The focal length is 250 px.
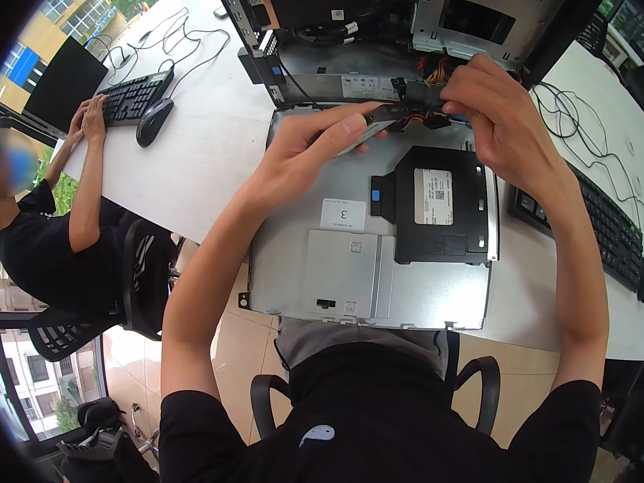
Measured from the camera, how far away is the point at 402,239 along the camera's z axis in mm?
256

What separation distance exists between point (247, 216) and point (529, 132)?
0.254 m

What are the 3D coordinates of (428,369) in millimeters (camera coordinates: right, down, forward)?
(204, 252, 404)

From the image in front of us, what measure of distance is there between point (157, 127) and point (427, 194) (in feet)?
1.529

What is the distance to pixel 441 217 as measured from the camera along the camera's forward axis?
248 mm

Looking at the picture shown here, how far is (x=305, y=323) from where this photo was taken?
0.526 metres

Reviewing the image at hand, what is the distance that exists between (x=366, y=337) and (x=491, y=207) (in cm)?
34.1

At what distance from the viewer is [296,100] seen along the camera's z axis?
288 mm

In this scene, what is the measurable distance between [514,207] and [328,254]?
24.6 centimetres

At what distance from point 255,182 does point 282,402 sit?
0.506 metres

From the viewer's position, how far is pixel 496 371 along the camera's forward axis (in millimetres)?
393

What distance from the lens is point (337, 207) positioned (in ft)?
0.927

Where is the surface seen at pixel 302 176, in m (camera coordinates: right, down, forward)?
(-0.016, -0.051, 0.190)

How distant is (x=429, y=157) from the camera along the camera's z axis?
252 mm

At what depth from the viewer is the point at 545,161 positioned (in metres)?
0.125

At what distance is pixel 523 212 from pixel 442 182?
127 mm

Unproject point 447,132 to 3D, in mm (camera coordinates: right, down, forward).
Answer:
(150, -133, 249)

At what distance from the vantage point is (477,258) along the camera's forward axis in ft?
0.781
